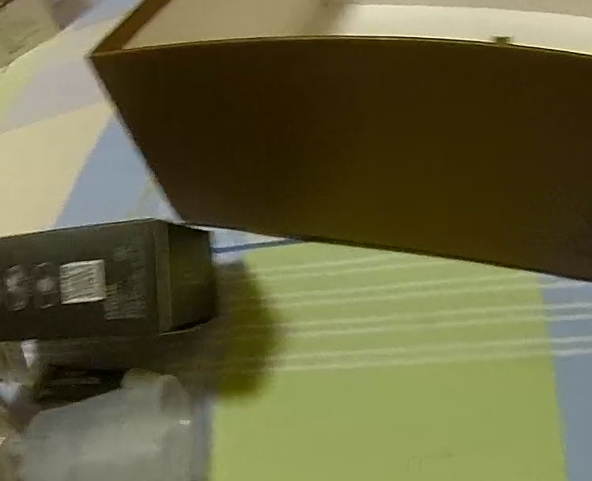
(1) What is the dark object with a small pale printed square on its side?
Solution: A black box
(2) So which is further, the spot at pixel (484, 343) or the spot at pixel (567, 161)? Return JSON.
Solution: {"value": "spot at pixel (484, 343)"}
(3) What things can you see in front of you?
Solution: A large brown box, a smaller black box, a translucent plastic item and a colourful patterned cloth
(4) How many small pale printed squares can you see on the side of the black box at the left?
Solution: One
